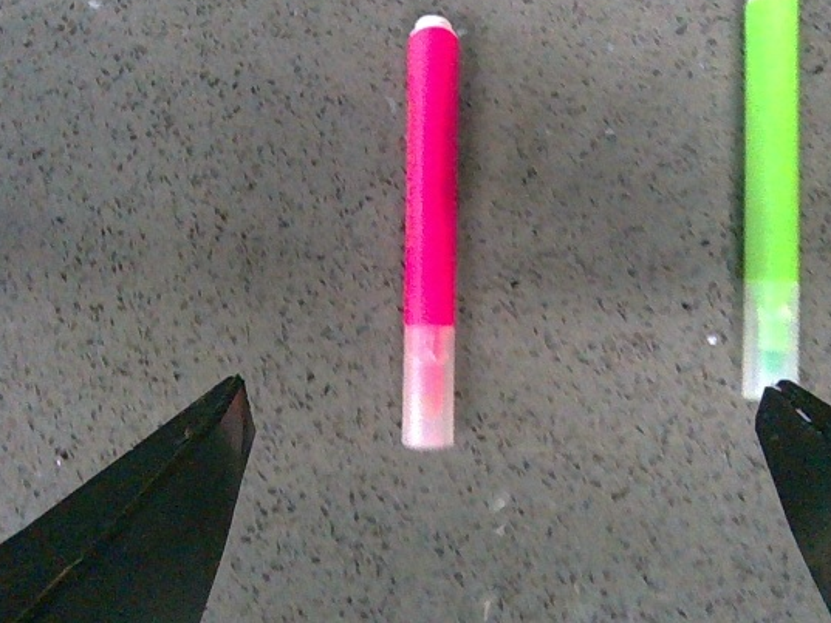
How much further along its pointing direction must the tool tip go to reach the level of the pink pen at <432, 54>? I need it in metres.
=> 0.114 metres.
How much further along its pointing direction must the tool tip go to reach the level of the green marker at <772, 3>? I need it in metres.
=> 0.123 metres.
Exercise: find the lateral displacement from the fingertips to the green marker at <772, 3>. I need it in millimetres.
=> Right by 91 millimetres.
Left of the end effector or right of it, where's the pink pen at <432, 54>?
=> Left.
